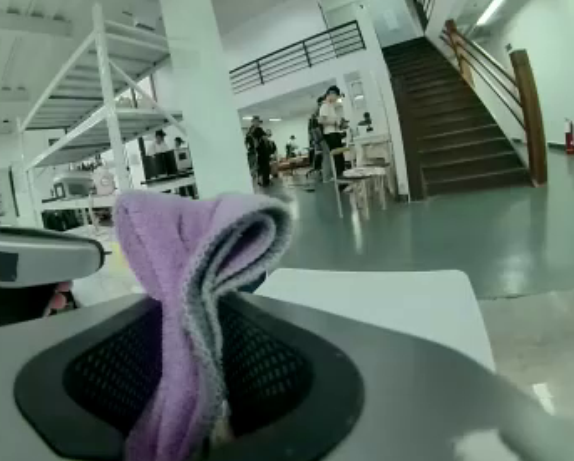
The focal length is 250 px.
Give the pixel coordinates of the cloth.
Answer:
(193, 250)

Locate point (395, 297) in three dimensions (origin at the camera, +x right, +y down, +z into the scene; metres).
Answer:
(0.298, 0.184, 0.726)

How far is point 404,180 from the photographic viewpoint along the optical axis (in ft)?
9.17

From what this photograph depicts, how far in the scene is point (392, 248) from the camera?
196.6cm

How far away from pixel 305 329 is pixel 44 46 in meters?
3.50

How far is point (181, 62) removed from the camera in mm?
1081

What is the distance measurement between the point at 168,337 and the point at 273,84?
6.83 metres

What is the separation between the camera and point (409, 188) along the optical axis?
2787 mm

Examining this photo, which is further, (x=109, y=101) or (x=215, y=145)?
(x=215, y=145)

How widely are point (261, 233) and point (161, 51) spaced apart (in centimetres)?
162.9

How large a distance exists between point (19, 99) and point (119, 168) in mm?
3673

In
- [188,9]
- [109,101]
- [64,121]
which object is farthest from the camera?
[64,121]

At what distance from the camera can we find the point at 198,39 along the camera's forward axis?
3.379 ft

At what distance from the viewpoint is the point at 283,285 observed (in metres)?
0.87

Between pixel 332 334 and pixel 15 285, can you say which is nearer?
pixel 332 334

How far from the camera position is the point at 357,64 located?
5215 mm

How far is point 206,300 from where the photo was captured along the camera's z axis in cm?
9.5

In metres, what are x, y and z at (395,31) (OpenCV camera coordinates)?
(2.825, -4.169, 4.781)
